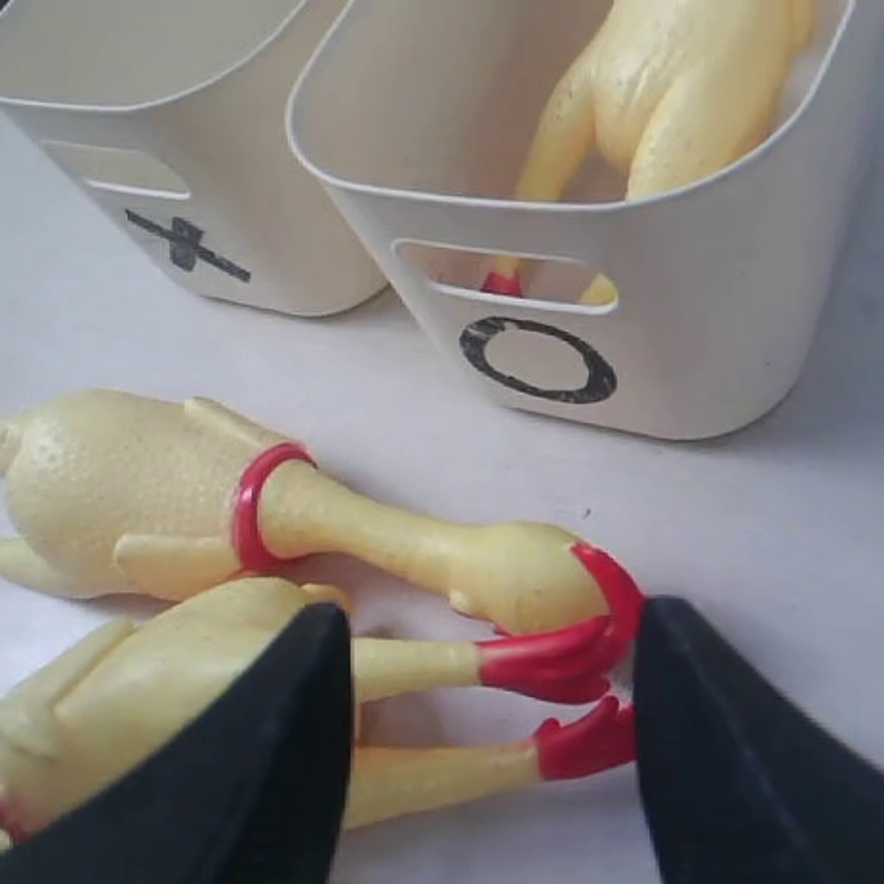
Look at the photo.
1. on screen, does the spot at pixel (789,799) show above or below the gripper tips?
The spot at pixel (789,799) appears below the gripper tips in the 2D image.
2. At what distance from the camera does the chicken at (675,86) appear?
Maybe 351 millimetres.
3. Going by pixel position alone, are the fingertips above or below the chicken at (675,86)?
The fingertips appear below the chicken at (675,86) in the shot.
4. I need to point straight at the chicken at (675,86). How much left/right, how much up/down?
Shift 72 millimetres to the right and 65 millimetres up.
